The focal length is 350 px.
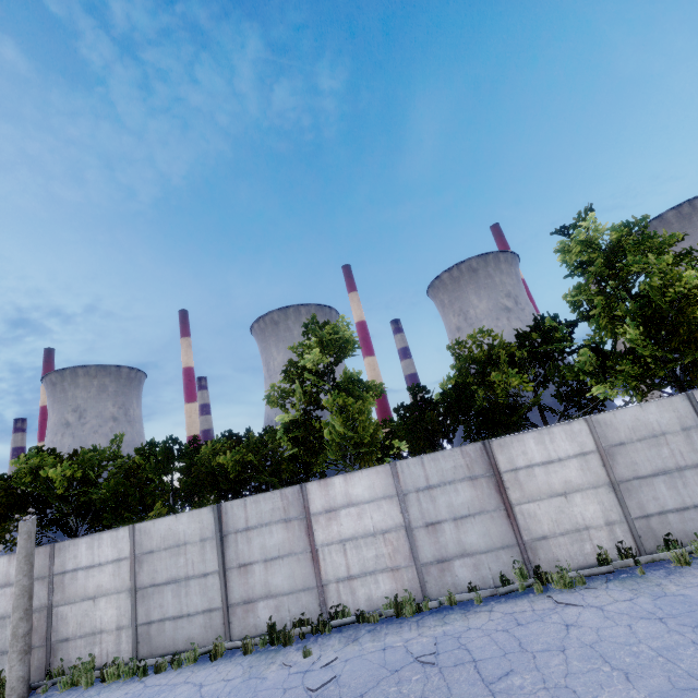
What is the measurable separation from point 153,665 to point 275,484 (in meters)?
5.85

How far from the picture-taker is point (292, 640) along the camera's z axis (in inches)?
359

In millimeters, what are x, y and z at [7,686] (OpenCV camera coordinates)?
(-9284, 9166, 9477)

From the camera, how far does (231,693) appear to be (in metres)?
7.49

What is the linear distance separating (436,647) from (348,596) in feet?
10.7

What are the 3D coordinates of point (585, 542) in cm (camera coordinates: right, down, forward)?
(637, 523, 942)

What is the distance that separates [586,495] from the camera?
31.7ft

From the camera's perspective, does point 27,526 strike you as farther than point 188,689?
Yes

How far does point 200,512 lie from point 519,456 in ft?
32.8

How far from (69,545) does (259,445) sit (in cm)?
667

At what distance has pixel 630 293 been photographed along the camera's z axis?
537 inches

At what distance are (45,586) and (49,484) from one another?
7.36 metres

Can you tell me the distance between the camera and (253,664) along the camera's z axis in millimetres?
8477

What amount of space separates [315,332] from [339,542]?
778 cm

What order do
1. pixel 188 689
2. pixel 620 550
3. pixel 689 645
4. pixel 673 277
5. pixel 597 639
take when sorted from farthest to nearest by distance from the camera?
pixel 673 277 > pixel 620 550 > pixel 188 689 > pixel 597 639 > pixel 689 645

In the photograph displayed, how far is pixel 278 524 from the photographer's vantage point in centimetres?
1085

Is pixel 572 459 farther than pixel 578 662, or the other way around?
pixel 572 459

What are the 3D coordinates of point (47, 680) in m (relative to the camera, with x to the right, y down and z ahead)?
(-8.69, 9.54, 10.05)

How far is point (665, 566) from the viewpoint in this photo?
843 cm

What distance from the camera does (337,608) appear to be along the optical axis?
9875mm

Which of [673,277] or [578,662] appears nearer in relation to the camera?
[578,662]

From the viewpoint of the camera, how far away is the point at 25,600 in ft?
33.5

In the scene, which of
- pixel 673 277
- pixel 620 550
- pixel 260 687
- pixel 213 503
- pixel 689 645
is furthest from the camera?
pixel 213 503
